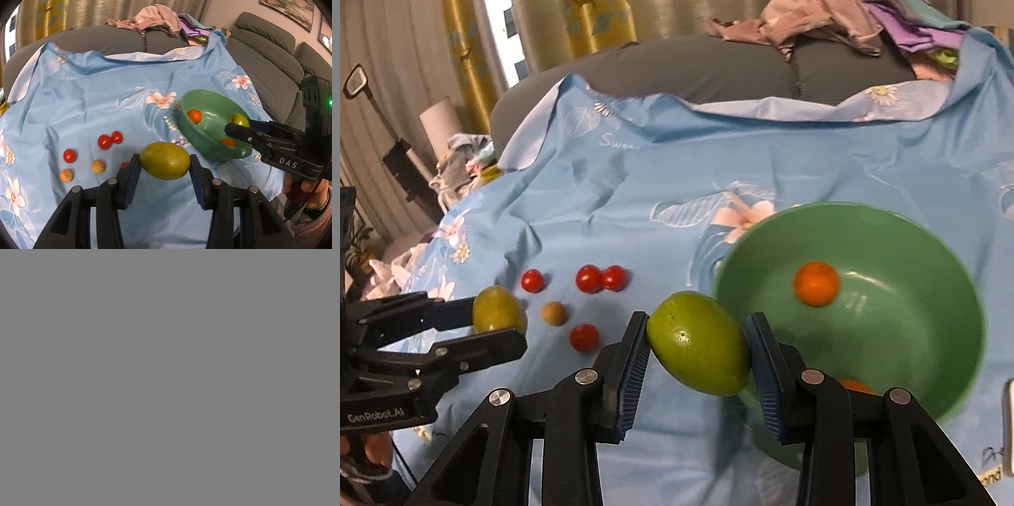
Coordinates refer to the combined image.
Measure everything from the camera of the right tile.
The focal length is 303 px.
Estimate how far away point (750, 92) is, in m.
0.542
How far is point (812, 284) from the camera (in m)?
0.246
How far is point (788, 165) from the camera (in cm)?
43.9
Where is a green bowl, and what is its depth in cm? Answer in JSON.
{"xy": [921, 239], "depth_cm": 20.9}
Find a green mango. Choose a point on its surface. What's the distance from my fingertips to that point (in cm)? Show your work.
Where the fingertips would meet: pixel (702, 325), depth: about 12.9 cm
Green mango: pixel (699, 343), depth: about 9.7 cm
Ahead = object depth - fingertip depth = 9.7 - 12.9 = -3.2 cm
Right of the fingertips: about -0.1 cm
Down from the fingertips: about -0.3 cm
Distance = sqrt(ahead^2 + right^2 + down^2) = sqrt((-3.2)^2 + (-0.1)^2 + (-0.3)^2) = 3.2 cm
